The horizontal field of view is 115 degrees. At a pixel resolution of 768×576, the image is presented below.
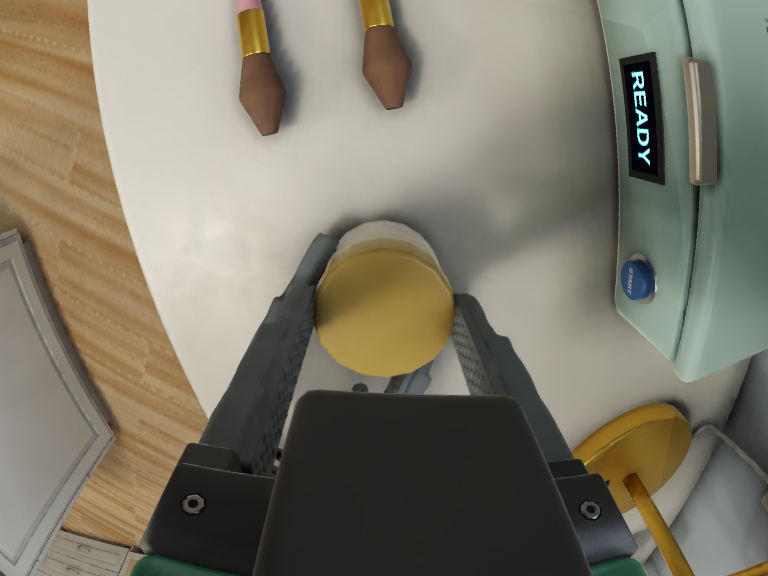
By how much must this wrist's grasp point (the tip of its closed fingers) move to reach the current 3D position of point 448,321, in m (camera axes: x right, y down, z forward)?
(0.027, 0.006, -0.010)

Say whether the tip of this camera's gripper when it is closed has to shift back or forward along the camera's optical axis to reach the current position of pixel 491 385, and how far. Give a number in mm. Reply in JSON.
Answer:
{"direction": "back", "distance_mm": 63}

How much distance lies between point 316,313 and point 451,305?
5.6 centimetres

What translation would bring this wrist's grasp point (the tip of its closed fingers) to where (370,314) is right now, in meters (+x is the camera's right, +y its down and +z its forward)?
(-0.005, 0.003, -0.012)

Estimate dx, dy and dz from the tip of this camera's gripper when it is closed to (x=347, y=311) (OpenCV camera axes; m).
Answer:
(-0.015, 0.001, -0.013)

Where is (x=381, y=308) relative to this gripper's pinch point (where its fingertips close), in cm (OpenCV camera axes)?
(-0.1, 0.0, -1.3)

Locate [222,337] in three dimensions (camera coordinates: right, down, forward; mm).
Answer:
(-101, 31, 224)

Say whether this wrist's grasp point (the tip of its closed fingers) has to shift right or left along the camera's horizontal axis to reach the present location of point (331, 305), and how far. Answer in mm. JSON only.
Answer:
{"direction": "left", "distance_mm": 21}

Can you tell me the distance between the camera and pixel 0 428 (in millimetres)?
674

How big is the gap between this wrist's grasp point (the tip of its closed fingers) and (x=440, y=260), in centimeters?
5.5

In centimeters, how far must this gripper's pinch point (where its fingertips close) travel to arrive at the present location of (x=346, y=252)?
3.0

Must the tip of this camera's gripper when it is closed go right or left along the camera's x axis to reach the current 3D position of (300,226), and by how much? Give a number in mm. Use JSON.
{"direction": "left", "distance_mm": 44}

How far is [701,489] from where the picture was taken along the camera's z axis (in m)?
0.319

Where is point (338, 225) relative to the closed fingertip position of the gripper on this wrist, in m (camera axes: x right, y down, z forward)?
(-0.024, -0.041, 0.030)

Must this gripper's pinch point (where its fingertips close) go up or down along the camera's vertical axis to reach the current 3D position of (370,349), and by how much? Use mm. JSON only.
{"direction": "down", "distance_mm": 18}

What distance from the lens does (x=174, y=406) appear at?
1.229 m

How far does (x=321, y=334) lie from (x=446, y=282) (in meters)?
0.057

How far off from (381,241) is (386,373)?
0.193 feet

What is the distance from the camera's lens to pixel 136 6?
142mm

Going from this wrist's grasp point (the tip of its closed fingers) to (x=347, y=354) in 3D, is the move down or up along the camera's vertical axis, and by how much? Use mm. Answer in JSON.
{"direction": "down", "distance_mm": 21}
